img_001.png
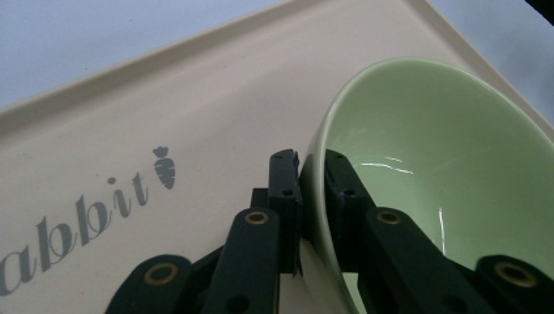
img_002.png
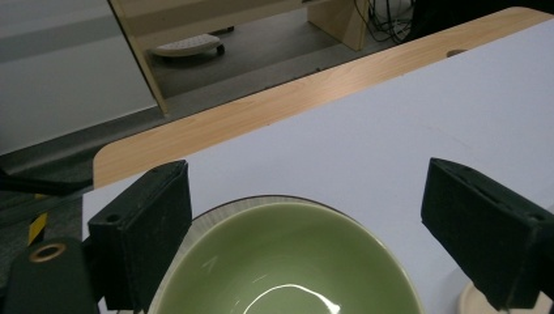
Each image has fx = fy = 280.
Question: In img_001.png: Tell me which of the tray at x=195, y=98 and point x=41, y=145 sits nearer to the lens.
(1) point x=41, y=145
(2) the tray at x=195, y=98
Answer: 1

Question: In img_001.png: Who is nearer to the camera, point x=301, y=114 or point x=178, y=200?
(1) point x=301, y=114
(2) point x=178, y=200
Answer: 2

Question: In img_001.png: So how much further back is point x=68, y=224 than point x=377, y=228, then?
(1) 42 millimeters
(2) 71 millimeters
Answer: 1

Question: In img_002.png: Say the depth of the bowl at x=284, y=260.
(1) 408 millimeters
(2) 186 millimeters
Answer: 2

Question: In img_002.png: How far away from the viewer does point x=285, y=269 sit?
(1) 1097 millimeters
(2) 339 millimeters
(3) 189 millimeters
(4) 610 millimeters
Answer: 3

